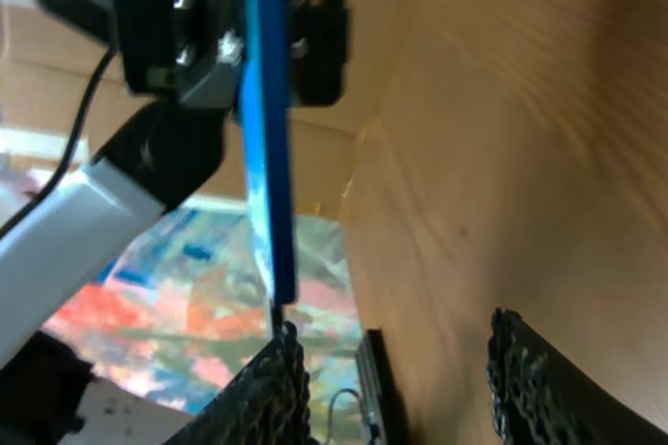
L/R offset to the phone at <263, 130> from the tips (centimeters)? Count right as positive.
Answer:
-3.0
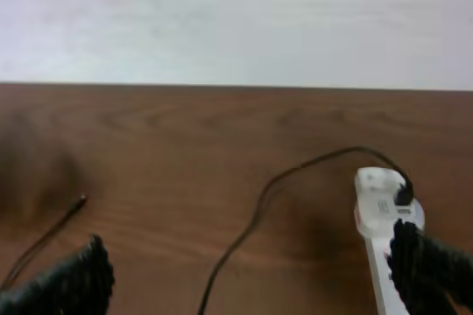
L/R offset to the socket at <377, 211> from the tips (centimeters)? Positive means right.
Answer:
15.0
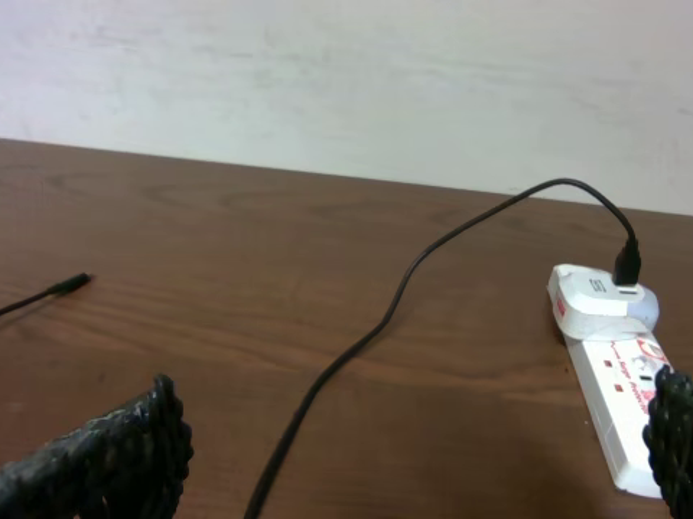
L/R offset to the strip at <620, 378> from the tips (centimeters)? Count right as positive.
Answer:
13.7
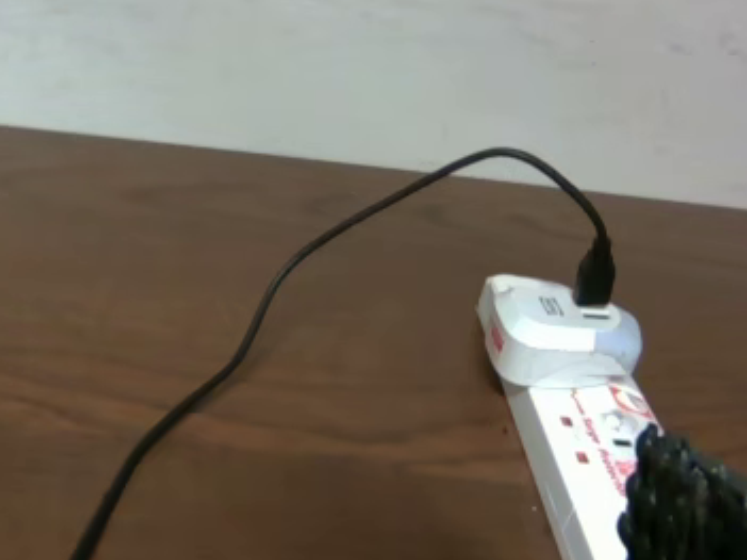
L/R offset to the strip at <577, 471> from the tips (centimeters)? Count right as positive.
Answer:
12.8
